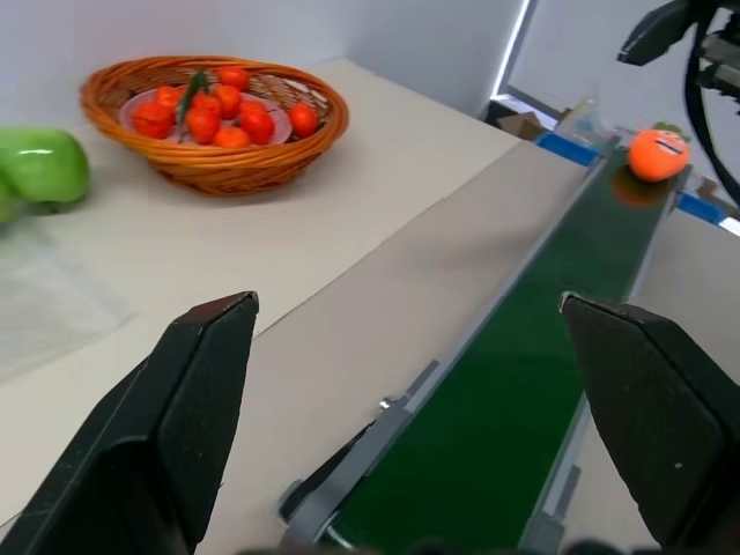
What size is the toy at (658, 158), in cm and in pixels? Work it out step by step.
True size ≈ 6.3 cm
Edges: (658, 128), (658, 182)
Size in pixels = 182 − 128 = 54 px
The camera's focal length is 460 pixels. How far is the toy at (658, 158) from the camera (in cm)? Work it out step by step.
Depth = focal length × true size / size in pixels = 460 × 6.3 / 54 = 53.7 cm
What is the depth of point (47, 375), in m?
0.289
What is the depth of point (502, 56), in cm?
136.2
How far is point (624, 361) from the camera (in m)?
0.080
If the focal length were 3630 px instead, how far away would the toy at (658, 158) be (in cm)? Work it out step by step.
Depth = focal length × true size / size in pixels = 3630 × 6.3 / 54 = 423.5 cm
